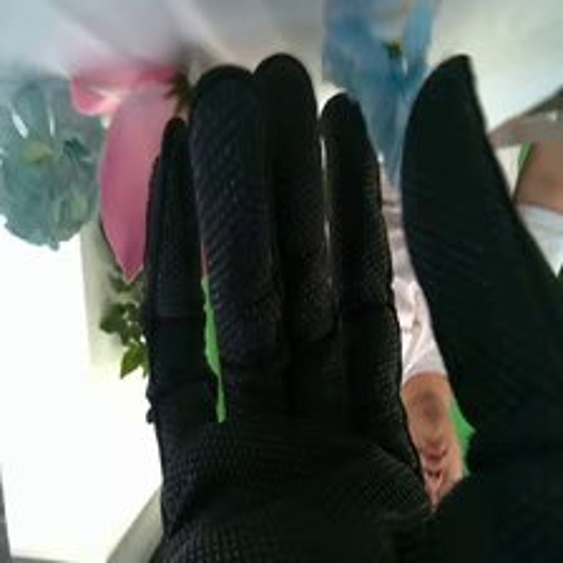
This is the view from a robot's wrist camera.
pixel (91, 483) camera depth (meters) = 2.46
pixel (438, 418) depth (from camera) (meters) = 0.76
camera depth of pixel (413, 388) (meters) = 0.80
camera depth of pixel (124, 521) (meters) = 2.48
